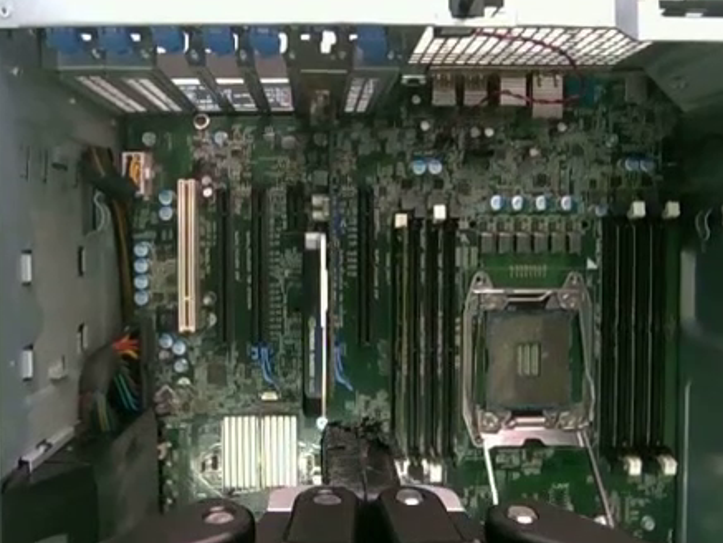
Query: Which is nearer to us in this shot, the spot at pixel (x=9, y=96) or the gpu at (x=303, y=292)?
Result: spot at pixel (x=9, y=96)
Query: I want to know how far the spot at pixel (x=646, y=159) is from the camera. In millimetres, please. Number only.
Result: 387
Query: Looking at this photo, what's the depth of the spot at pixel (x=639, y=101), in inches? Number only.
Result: 14
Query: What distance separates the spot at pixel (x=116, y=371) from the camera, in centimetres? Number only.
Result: 33
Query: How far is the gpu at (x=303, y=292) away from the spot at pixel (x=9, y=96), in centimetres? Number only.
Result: 19
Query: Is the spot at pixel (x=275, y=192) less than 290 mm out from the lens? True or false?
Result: False.
